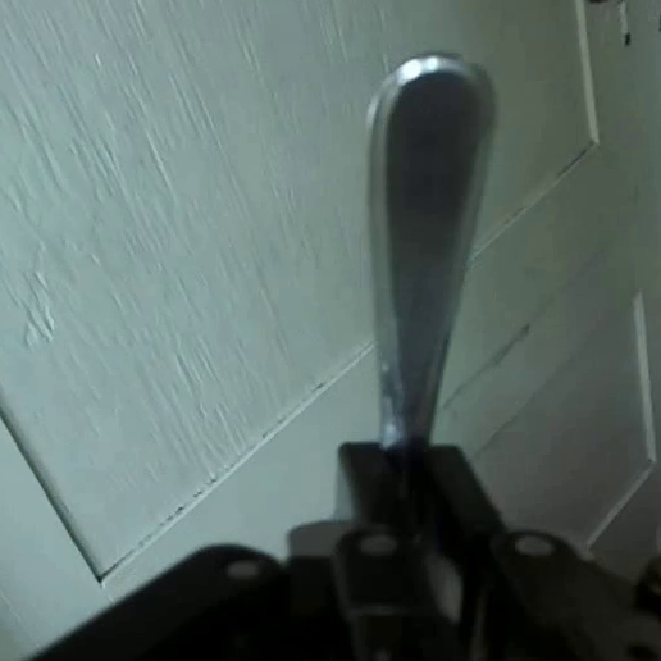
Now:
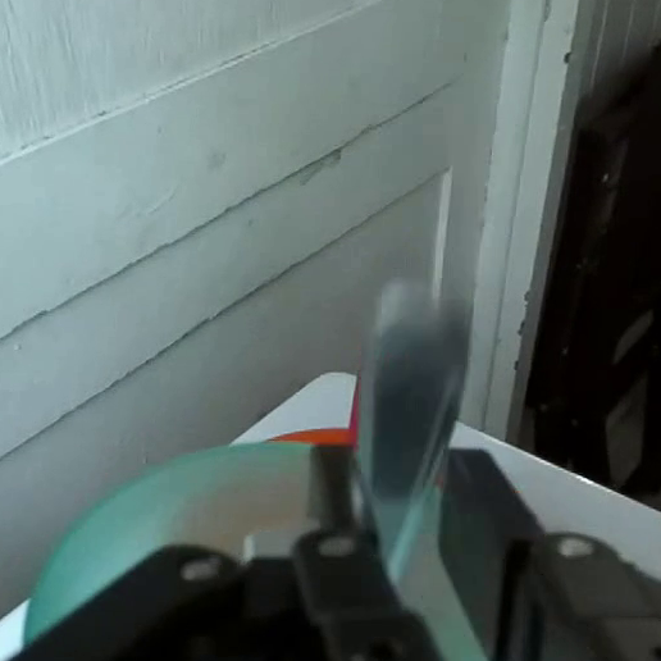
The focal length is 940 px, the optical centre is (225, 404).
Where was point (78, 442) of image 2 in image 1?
hidden
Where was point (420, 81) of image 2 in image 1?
[595, 236]
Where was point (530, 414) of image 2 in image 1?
out of view
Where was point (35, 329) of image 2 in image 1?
hidden
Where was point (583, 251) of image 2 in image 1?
out of view
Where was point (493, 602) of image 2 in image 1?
on the gripper
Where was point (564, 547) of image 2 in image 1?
on the gripper
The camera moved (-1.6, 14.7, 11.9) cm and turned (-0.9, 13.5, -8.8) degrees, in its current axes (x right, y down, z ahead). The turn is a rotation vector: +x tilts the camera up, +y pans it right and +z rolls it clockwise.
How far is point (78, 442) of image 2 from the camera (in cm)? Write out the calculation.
Same point in image 1: hidden, so can't triangulate
Estimated depth: about 65.9 cm
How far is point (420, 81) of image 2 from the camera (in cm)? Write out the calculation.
Same point in image 1: (595, 236)
Lens distortion: small
With the camera's turn undone = (595, 236) rotated by (0.9, -13.5, 8.8) degrees = (379, 271)
Shift in y = 271 - 81 = 190 px
Pixels from centre = 271 - 404 = -133 px
Depth = (focal length * move down - pixels from centre * move ahead) / shift = (940 * 14.7 - (-133) * 11.9) / 190 = (13818 - (-1582.7)) / 190 = 15400.7 / 190 = 81.1 cm
